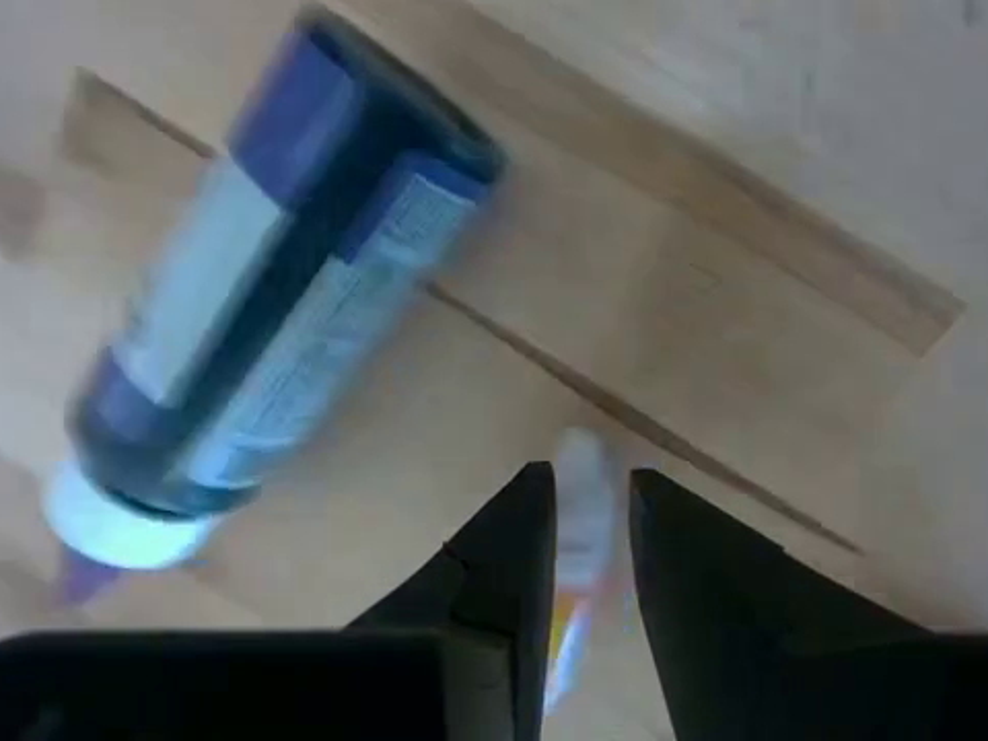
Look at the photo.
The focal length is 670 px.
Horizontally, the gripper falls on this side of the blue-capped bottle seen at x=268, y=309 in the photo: right
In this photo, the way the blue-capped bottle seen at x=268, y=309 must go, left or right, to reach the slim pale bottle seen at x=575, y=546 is right.
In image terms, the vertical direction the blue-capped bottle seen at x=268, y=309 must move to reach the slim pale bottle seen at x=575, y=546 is down.
